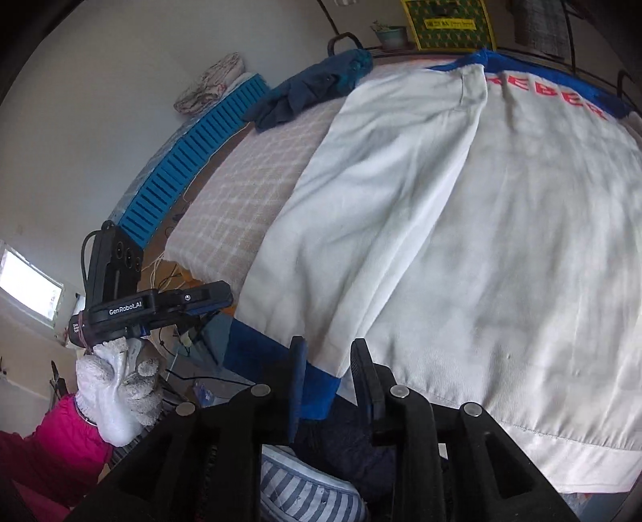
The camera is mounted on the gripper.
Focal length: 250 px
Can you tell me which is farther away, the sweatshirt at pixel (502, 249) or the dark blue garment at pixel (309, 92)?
The dark blue garment is more distant.
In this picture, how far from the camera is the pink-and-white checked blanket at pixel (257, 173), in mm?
That's 380 mm.
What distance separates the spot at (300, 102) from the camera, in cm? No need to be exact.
Roughly 42 cm.
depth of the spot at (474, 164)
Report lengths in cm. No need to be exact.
Maybe 17 cm.
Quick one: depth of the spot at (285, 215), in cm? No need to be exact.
Estimated at 23 cm.
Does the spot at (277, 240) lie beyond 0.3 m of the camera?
no
